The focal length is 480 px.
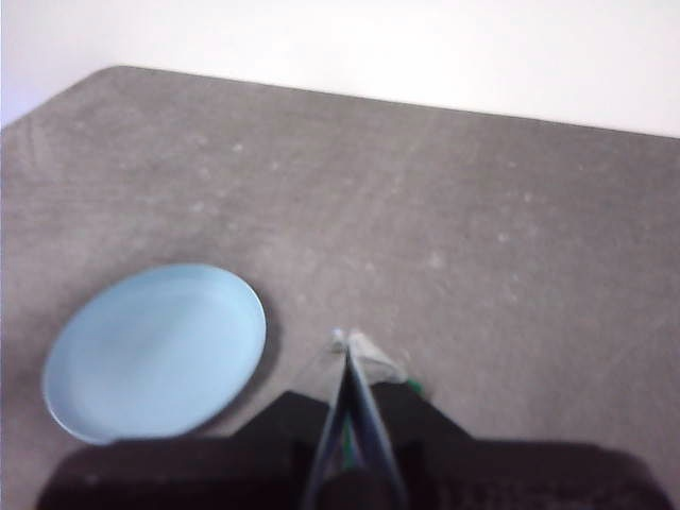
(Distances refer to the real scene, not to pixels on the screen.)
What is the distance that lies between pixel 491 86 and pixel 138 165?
0.536m

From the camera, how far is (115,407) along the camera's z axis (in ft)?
1.394

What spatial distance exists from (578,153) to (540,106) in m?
0.103

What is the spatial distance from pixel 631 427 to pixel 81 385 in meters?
0.477

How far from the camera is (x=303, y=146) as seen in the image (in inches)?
28.18

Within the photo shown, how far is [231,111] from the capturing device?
2.642ft

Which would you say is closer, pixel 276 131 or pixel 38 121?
pixel 276 131

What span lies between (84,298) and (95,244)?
86 mm

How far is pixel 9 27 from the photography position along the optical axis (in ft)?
3.336

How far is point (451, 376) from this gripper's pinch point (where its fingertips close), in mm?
326

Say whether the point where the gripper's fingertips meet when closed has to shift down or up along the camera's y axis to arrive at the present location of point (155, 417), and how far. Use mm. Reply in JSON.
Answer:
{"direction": "down", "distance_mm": 116}

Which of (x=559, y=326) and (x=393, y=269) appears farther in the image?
(x=393, y=269)

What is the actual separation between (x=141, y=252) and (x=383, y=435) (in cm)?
55.4

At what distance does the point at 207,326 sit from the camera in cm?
48.3

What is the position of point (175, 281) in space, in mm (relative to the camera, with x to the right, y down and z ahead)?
(-186, 30, 518)

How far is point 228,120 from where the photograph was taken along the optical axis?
78.5 cm

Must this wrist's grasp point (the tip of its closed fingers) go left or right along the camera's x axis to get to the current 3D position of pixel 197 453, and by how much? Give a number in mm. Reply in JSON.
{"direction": "left", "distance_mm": 17}

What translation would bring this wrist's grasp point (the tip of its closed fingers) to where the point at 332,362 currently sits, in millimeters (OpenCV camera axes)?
(-4, -1, -23)

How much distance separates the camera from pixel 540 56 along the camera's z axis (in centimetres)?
66.6

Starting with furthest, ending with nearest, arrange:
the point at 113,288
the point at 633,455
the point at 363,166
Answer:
the point at 363,166, the point at 113,288, the point at 633,455

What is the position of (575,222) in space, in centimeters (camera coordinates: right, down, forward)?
(26.5, -3.6, 56.3)

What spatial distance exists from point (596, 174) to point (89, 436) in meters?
0.634

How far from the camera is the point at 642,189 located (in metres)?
0.598

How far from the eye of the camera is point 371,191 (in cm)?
63.0

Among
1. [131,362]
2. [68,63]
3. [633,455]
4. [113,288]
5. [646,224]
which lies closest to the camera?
[633,455]

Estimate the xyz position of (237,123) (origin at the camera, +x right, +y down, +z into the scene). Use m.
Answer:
(-0.179, -0.210, 0.774)

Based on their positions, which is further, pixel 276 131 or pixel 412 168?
pixel 276 131
